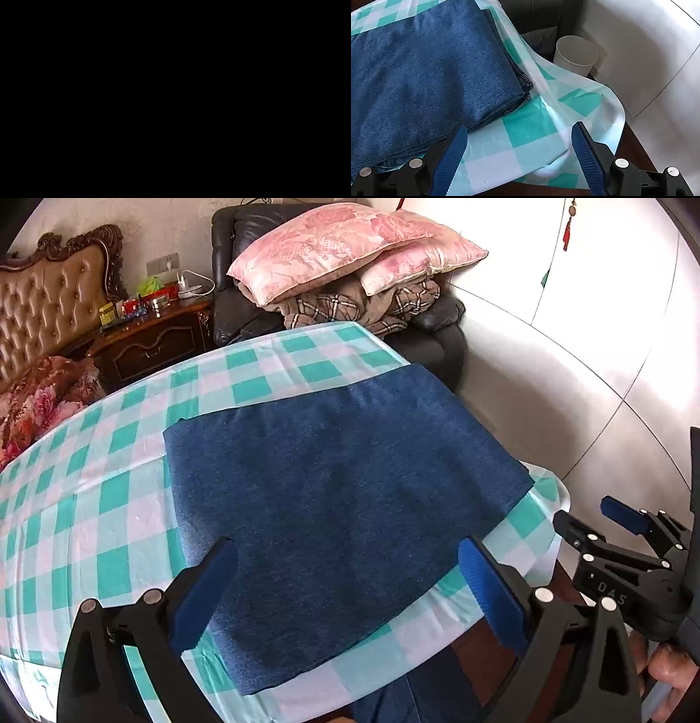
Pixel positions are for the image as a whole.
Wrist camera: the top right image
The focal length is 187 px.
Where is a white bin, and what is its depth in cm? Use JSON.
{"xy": [576, 55], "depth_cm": 99.0}
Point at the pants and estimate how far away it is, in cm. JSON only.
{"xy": [413, 78], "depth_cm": 20.5}
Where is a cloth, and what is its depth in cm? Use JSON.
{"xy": [529, 130], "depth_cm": 20.6}
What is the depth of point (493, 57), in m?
0.212
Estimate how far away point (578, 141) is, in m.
0.102
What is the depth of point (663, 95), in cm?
63.2
